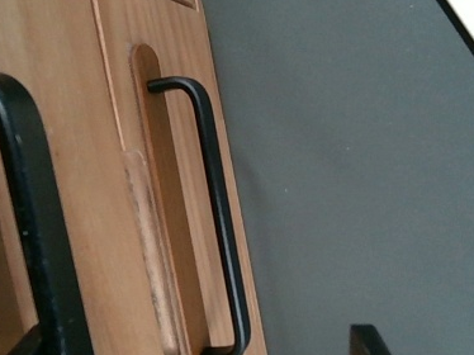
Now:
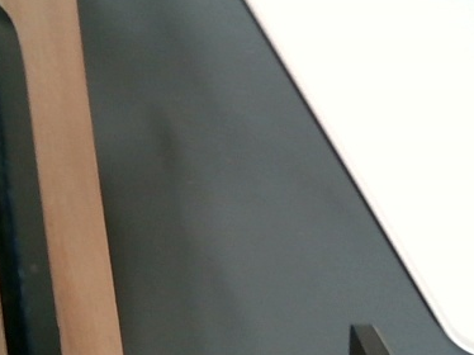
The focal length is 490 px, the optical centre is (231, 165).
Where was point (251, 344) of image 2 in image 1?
[419, 310]
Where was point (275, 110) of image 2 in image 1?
[448, 69]
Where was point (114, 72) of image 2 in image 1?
[264, 36]
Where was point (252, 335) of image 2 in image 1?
[420, 302]
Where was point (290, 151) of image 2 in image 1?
[465, 112]
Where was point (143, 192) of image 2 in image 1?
[299, 160]
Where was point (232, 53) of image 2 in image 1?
[398, 9]
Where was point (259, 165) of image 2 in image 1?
[429, 128]
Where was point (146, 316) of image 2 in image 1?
[304, 284]
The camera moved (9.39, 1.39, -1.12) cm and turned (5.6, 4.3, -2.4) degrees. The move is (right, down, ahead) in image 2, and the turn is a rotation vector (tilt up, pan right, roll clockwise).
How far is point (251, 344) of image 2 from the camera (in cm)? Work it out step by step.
In image 1: (419, 310)
Lens distortion: small
Corrected for the turn = (419, 310) rotated by (-5.6, -4.3, 2.4) degrees = (376, 367)
Disparity in x = 376 - 251 = 125 px
Pixels from centre = 376 - 231 = 145 px
Depth = (focal length * move right - pixels from centre * move ahead) / disparity = (490 * 9.39 - 145 * (-1.12)) / 125 = (4601.1 - (-162.4)) / 125 = 4763.5 / 125 = 38.1 cm
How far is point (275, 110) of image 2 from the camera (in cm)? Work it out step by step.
In image 1: (448, 69)
Lens distortion: small
Corrected for the turn = (448, 69) rotated by (-5.6, -4.3, 2.4) degrees = (405, 128)
Disparity in x = 405 - 275 = 130 px
Pixels from centre = 405 - 231 = 174 px
Depth = (focal length * move right - pixels from centre * move ahead) / disparity = (490 * 9.39 - 174 * (-1.12)) / 130 = (4601.1 - (-194.88)) / 130 = 4795.98 / 130 = 36.9 cm
